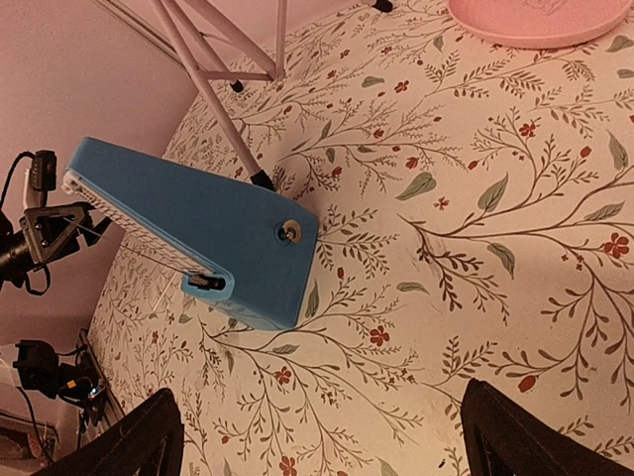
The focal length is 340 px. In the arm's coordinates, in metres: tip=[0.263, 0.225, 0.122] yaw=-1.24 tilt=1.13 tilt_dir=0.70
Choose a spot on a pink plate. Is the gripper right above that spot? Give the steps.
Pink plate: pixel (520, 24)
Going straight down, the gripper lands at: (441, 407)
Offset right in the image ≈ 0.161 m
Offset up in the image ≈ 0.286 m
Image right, in the arm's axes = (cos(yaw), sin(yaw)) = (cos(-1.24), sin(-1.24)) = (0.325, -0.946)
Image up, in the arm's axes = (-sin(yaw), cos(yaw)) = (0.946, 0.325)
Move = offset right * image right + offset up * image up = 0.161 * (0.325, -0.946) + 0.286 * (0.946, 0.325) = (0.323, -0.059) m
Target = tip + move = (0.263, 0.225) + (0.323, -0.059) = (0.586, 0.166) m
Distance to move = sqrt(0.323^2 + (-0.059)^2) = 0.328 m
Lined up (within 0.02 m)? 0.328 >= 0.02, so no
